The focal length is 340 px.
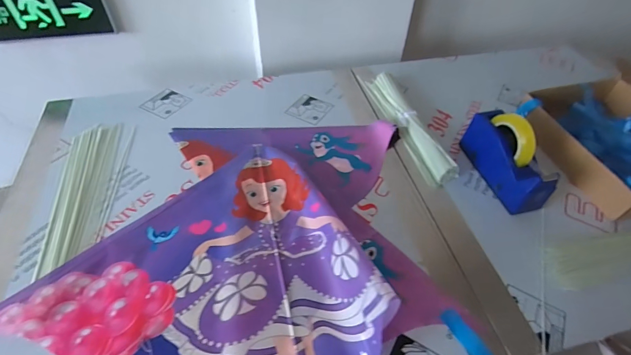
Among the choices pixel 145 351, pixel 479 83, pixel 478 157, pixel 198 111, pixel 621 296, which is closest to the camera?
pixel 145 351

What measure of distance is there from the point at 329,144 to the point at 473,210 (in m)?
0.336

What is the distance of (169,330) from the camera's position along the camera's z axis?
50.4cm

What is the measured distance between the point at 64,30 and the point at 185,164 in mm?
582

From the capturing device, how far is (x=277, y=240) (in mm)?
605

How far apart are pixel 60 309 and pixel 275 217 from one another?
0.360 meters

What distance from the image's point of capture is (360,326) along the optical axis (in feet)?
1.597

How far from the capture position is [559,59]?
1088mm

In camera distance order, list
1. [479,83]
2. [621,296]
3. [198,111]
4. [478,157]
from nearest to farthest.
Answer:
[621,296] → [478,157] → [198,111] → [479,83]

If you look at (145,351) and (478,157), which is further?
(478,157)

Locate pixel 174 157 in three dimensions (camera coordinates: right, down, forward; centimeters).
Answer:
(-30.8, -4.4, 73.3)

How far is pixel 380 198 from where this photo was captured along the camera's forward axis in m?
0.671

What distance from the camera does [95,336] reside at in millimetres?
497

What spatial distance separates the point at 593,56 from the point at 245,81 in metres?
1.034

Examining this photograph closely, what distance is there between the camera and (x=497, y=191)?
2.265ft

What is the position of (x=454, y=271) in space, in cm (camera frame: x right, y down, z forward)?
(23.3, 15.7, 56.7)

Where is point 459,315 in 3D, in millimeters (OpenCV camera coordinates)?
(225, 215, 525)

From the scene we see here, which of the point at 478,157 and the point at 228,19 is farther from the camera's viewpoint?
the point at 228,19

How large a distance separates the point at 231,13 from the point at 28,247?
794mm

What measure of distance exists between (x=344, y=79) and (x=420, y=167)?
0.362 m

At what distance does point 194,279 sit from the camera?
55.5 cm

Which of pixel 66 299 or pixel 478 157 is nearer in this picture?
pixel 66 299

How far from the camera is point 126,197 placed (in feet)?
2.168
